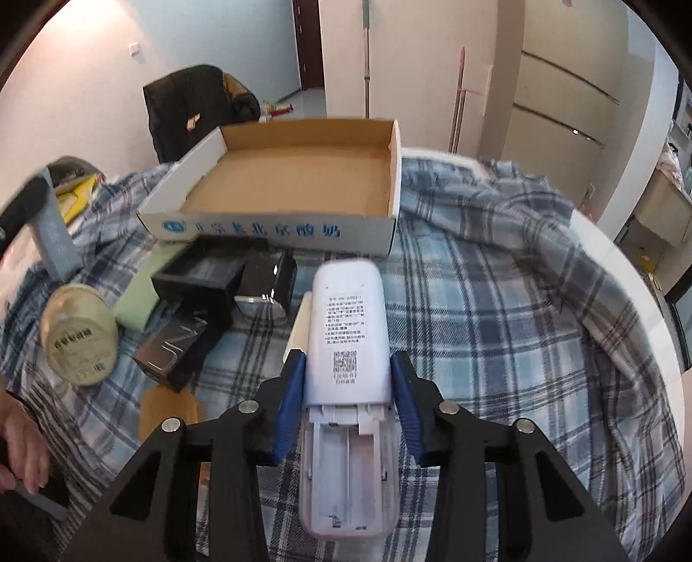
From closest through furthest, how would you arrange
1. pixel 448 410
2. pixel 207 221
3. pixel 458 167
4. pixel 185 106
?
pixel 448 410 → pixel 207 221 → pixel 458 167 → pixel 185 106

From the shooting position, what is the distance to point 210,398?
141mm

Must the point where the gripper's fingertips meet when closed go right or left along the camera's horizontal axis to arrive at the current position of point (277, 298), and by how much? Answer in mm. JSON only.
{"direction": "left", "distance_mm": 41}

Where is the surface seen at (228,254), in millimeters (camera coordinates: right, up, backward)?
(-97, 29, -206)

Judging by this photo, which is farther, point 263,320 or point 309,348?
point 263,320

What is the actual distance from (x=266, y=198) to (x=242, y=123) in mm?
1241

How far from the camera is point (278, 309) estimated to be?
0.157 m

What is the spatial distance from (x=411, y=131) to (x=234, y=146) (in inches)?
53.83

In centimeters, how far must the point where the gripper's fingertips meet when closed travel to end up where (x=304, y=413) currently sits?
3.6

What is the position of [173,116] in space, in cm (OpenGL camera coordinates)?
(-89.3, 89.7, -94.8)

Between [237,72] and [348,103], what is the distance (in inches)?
68.07

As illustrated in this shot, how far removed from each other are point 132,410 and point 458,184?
34.3 cm

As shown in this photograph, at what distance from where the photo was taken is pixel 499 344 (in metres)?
0.154

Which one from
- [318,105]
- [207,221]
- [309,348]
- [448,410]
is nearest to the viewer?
[448,410]

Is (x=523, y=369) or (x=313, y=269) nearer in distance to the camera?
(x=523, y=369)

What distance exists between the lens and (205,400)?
139mm

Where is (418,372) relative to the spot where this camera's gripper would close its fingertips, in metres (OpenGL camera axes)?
(0.043, -0.013, -0.020)

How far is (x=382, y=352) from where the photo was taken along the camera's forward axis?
0.111 m

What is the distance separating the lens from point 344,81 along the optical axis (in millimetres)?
1172

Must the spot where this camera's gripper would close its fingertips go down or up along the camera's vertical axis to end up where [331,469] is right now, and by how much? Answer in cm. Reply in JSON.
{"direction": "down", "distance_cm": 3.4}

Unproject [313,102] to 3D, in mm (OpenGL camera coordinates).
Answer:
(-402, 2387, -2782)

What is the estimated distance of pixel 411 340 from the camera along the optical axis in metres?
0.161

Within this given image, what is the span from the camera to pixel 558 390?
0.421ft

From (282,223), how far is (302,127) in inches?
7.37

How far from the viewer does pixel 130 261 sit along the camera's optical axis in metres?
0.216

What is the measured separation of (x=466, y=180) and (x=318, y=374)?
243 millimetres

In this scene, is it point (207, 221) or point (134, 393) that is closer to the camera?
point (134, 393)
